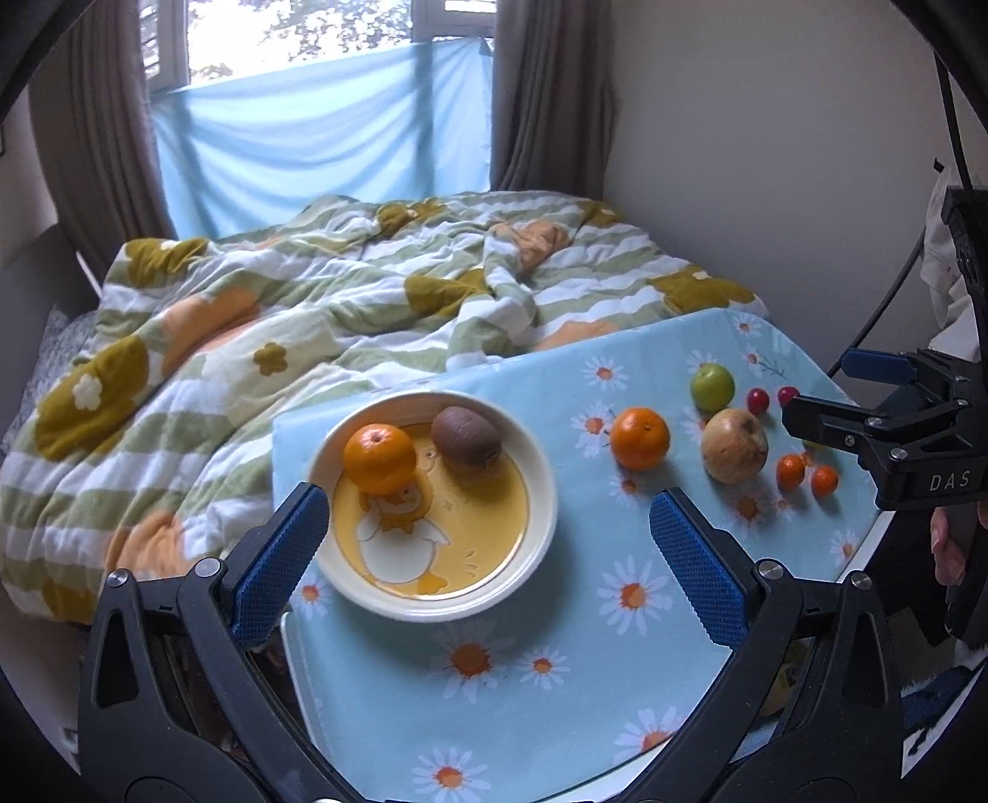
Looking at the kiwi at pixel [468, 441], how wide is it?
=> about 62 mm
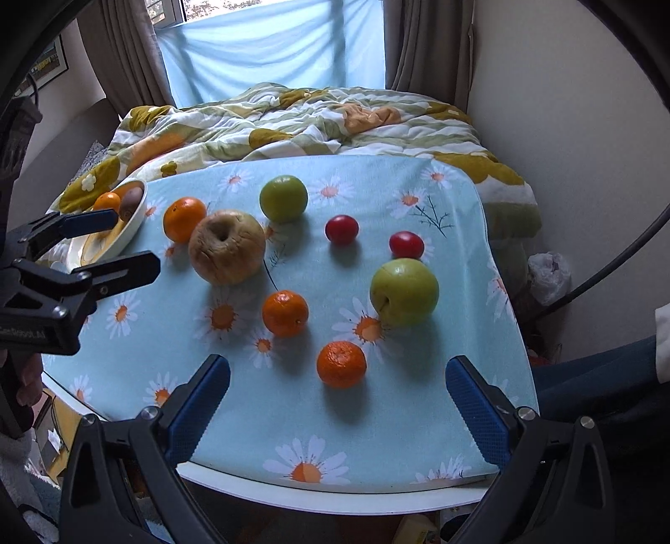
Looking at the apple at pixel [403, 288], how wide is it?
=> about 53 mm
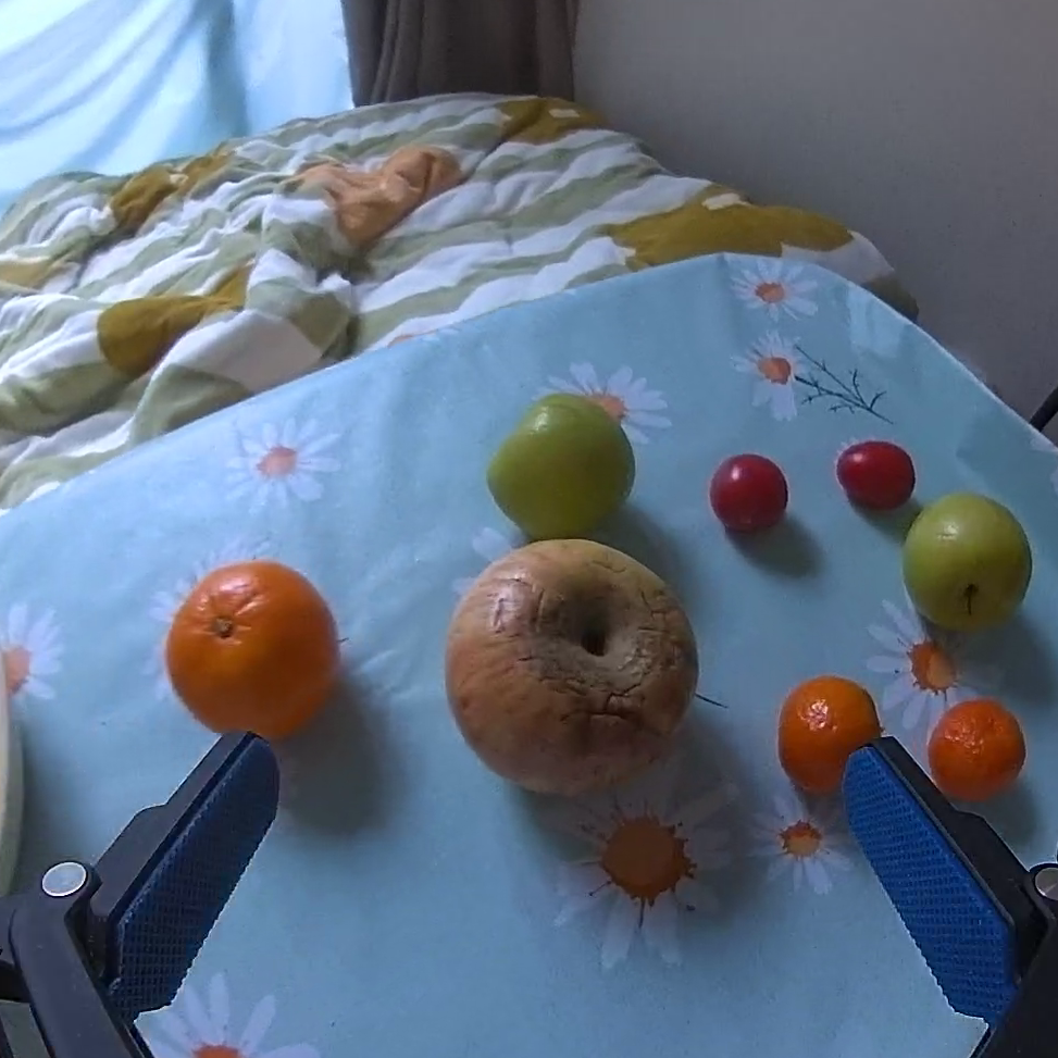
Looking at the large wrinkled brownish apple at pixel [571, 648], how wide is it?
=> about 66 mm
